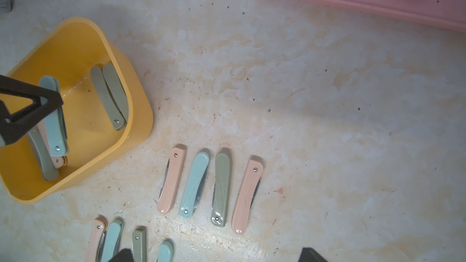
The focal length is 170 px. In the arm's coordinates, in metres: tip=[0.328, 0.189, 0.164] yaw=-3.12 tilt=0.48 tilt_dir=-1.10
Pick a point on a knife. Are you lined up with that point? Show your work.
Knife: at (254, 171)
Where the gripper would land: (242, 189)
Error right in the picture ≈ 0.016 m
Error up in the picture ≈ 0.025 m
Picture right, in the arm's axes = (cos(yaw), sin(yaw)) = (cos(-3.12), sin(-3.12)) = (-1.000, -0.022)
Picture up, in the arm's axes = (-sin(yaw), cos(yaw)) = (0.022, -1.000)
Move = error right × picture right + error up × picture up = 0.016 × (-1.000, -0.022) + 0.025 × (0.022, -1.000) = (-0.015, -0.025) m
Goal = tip + move = (0.328, 0.189) + (-0.015, -0.025) = (0.313, 0.164) m
Distance to move = √((-0.015)² + (-0.025)²) = 0.029 m
Lined up (within 0.02 m)? 0.029 ≥ 0.02, so no
